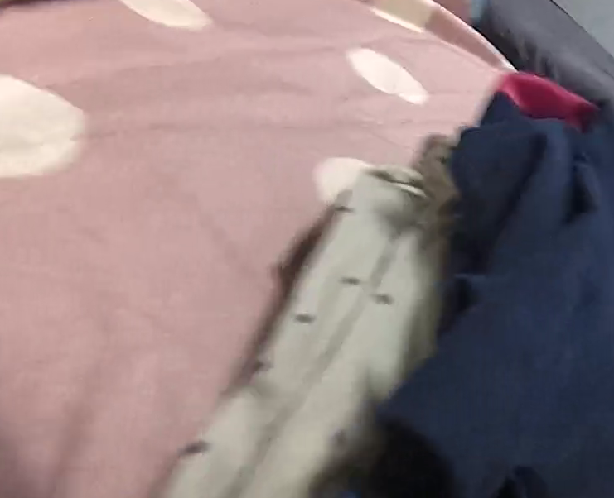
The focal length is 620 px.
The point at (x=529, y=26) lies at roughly 119 cm from the camera.
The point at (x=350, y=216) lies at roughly 25 cm from the camera.
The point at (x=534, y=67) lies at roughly 114 cm from the camera.
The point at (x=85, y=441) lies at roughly 16 cm from the camera.
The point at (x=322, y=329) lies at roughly 20 cm from the camera.
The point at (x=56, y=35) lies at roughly 27 cm from the camera.
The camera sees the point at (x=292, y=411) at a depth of 16 cm.
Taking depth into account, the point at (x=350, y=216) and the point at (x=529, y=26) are 113 cm apart.
